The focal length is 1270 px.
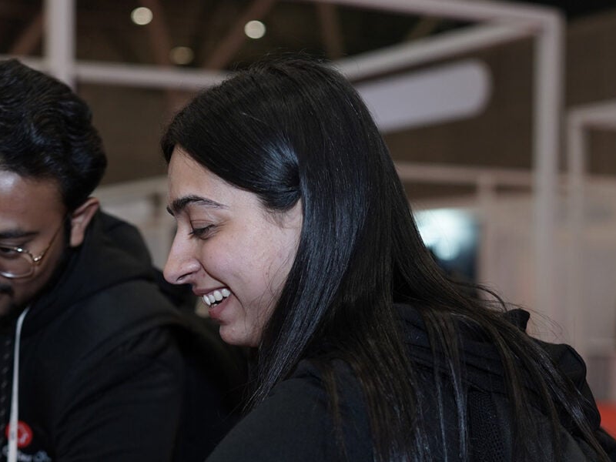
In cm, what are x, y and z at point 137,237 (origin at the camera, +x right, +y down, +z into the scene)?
(-26, 1, 188)

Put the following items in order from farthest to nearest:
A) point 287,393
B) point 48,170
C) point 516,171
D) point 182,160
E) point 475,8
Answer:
point 516,171 > point 475,8 > point 48,170 > point 182,160 > point 287,393

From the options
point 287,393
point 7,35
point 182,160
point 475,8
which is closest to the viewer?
point 287,393

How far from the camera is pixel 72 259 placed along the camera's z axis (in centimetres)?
178

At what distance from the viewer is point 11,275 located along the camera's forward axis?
167 cm

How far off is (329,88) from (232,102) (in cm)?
9

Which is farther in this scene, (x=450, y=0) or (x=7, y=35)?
(x=7, y=35)

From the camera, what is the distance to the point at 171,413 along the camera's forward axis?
5.56 ft

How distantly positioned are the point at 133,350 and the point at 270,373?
0.56 metres

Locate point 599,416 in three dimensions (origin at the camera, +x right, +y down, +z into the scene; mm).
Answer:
(276, 176, 1235)

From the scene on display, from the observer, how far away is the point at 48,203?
167 cm

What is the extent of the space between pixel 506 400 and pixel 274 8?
16.6ft

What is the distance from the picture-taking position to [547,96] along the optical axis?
3654 millimetres

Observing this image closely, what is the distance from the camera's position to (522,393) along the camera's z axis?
1.07 m

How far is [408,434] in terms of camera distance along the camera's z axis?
99cm

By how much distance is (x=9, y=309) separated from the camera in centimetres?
172

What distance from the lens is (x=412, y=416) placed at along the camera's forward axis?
100 centimetres

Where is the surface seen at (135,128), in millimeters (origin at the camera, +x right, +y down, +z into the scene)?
(-727, -430, 5292)

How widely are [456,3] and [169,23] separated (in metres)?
1.91

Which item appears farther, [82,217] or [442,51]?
[442,51]

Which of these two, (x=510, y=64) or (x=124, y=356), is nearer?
(x=124, y=356)

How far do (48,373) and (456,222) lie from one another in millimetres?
10540

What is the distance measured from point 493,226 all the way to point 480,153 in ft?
13.6
